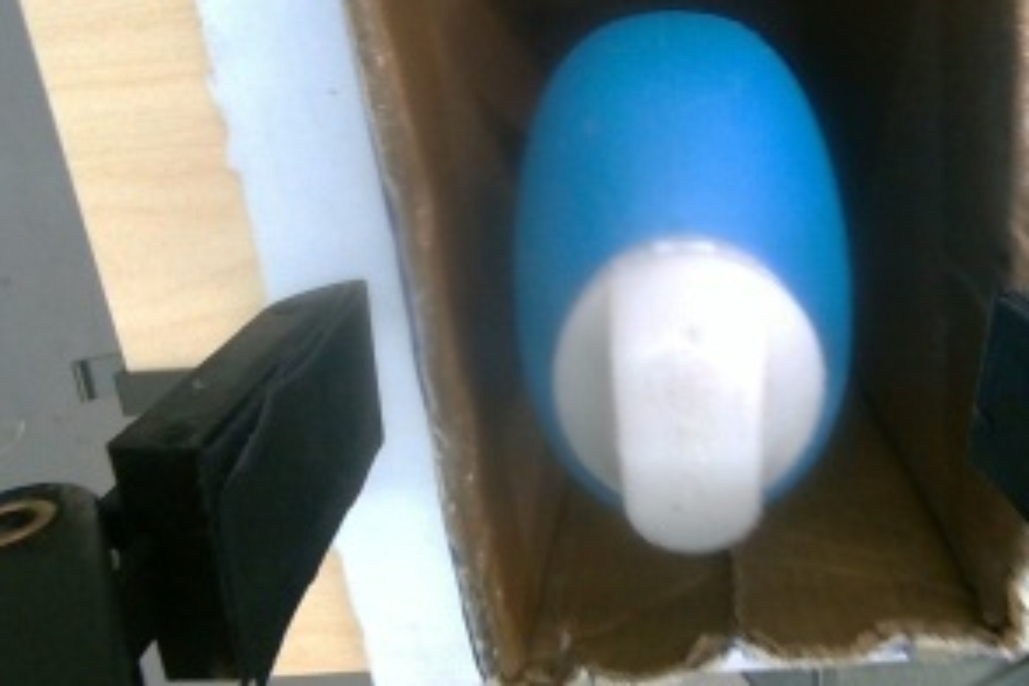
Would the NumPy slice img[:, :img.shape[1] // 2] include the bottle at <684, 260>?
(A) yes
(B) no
(B) no

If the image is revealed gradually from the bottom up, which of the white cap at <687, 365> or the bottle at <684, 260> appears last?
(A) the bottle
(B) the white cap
(A) the bottle

